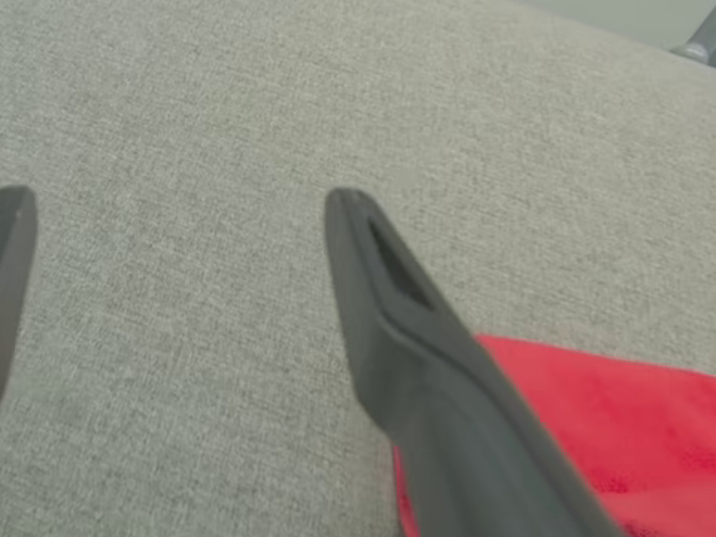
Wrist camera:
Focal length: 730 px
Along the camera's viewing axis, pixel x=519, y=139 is 311 millimeters out.
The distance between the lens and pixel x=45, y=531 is 163 millimeters.
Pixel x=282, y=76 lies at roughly 288 millimeters from the camera.
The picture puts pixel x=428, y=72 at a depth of 324 millimeters.
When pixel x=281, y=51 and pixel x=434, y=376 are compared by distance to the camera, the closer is pixel x=434, y=376.
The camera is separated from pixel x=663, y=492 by 214 millimeters.
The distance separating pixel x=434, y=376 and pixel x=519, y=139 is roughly 243 millimeters.
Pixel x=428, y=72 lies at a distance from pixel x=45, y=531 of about 239 millimeters.
